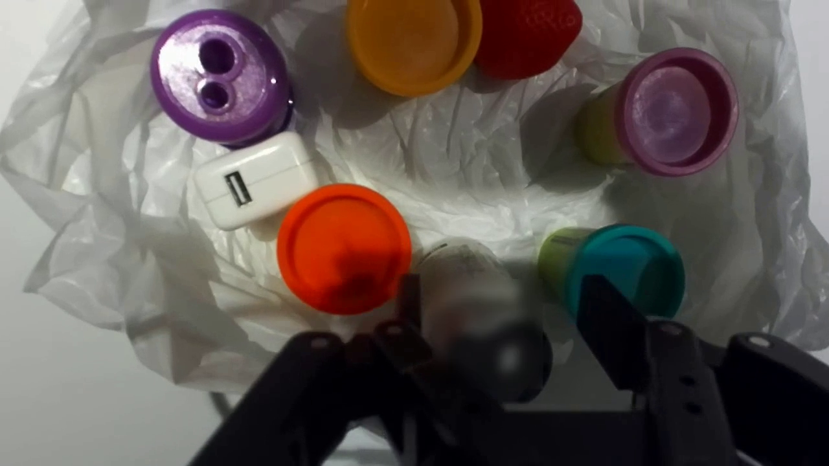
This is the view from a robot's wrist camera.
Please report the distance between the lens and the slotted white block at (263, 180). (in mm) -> Looks like 182 millimetres.
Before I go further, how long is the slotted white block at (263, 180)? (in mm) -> Roughly 44 millimetres.
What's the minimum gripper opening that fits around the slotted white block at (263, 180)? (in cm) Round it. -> Looks like 3 centimetres.
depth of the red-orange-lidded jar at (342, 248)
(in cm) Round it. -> 18 centimetres or so.
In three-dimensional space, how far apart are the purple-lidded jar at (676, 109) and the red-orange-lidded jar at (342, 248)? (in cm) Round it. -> I get 15 centimetres.
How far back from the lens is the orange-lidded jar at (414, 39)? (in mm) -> I'd say 177 millimetres.
